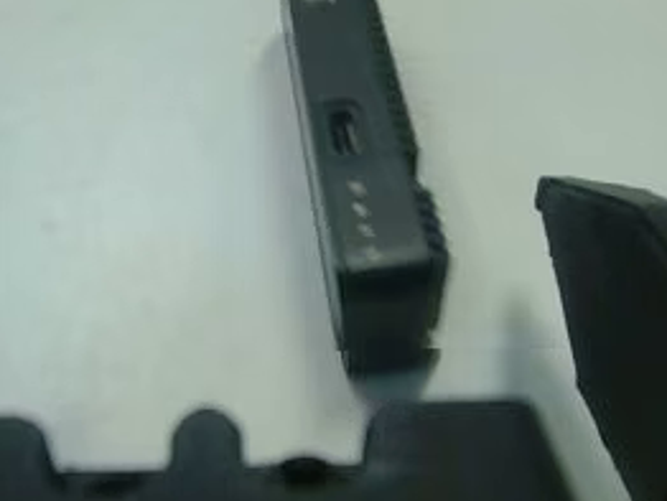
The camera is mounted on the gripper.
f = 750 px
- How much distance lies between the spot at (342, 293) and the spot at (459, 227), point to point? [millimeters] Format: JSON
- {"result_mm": 39}
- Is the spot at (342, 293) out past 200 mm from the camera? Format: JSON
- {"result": false}
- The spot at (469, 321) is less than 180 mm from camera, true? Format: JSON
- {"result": true}
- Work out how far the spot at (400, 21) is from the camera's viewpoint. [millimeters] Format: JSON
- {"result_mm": 173}
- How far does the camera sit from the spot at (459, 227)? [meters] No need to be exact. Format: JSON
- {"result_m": 0.14}
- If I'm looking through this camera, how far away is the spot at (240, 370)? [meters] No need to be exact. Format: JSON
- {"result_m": 0.13}
